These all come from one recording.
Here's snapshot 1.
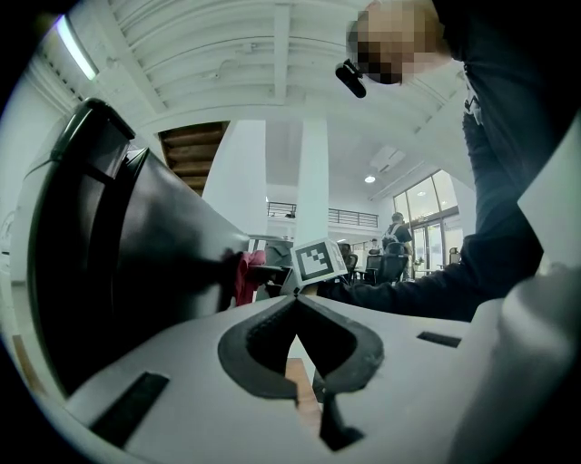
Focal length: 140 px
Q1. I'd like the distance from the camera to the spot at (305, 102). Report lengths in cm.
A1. It's about 117.1 cm away.

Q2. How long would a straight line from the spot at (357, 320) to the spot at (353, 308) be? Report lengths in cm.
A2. I'd say 1.6 cm.

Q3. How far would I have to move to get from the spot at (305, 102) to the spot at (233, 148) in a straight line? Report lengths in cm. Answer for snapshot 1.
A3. Best guess: 96.1 cm.

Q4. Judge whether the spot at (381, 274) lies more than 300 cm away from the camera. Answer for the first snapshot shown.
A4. no

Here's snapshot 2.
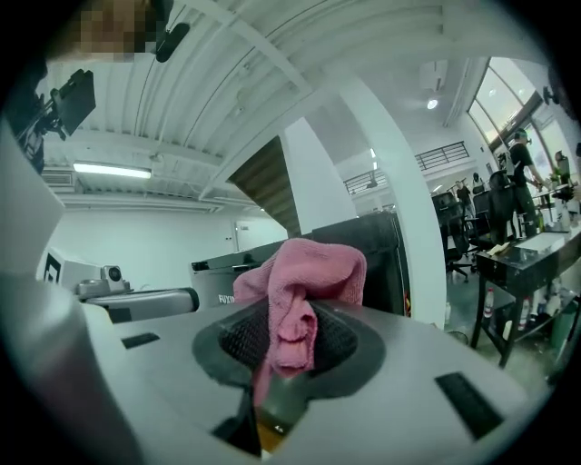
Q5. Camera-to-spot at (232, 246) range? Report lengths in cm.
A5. Its depth is about 362.9 cm.

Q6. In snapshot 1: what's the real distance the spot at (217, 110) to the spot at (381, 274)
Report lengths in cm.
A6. I'd say 282.4 cm.

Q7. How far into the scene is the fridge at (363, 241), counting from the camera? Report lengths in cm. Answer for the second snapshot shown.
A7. Somewhere near 11.9 cm.

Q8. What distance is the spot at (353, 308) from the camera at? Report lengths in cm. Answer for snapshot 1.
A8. Somewhere near 8.1 cm.

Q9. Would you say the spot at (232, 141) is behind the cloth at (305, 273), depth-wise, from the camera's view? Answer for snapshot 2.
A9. yes

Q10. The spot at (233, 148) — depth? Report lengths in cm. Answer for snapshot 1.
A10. The spot at (233, 148) sits about 140.2 cm away.

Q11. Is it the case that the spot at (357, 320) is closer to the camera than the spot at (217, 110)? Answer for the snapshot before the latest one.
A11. yes

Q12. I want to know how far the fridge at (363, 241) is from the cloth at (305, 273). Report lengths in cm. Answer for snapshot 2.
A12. I get 6.8 cm.

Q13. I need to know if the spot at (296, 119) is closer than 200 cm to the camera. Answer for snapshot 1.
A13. yes

